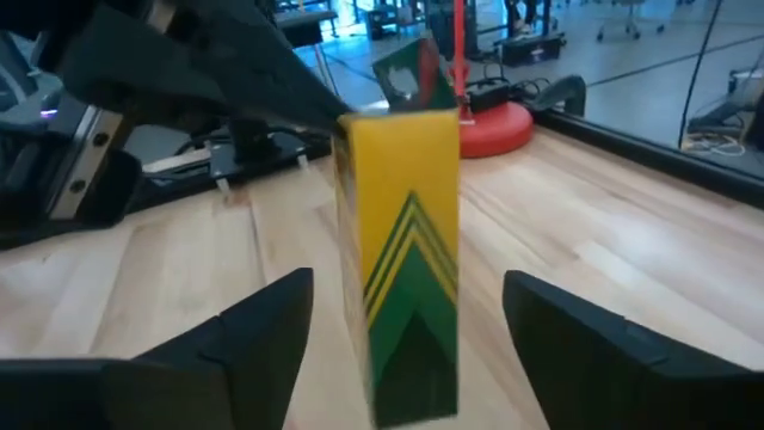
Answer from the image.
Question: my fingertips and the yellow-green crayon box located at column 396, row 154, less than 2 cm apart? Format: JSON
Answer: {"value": false}

